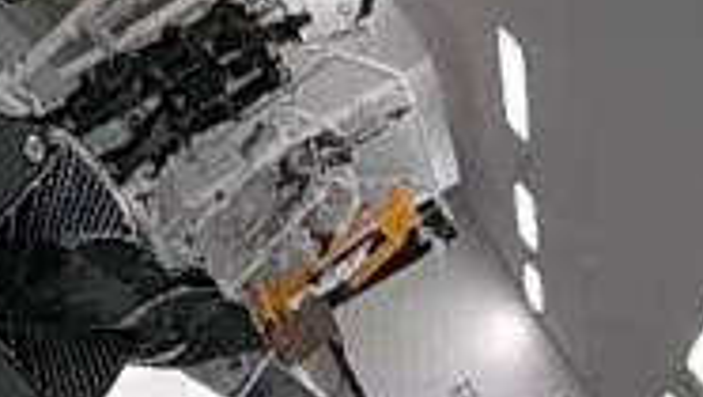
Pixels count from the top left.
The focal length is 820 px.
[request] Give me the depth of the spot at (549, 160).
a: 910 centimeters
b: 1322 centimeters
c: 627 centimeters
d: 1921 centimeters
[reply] c
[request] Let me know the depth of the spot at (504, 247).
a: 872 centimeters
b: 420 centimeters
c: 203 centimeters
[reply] a
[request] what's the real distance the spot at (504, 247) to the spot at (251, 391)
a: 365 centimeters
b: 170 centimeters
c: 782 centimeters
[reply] c
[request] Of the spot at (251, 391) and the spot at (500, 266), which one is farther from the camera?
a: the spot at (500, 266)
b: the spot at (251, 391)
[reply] a
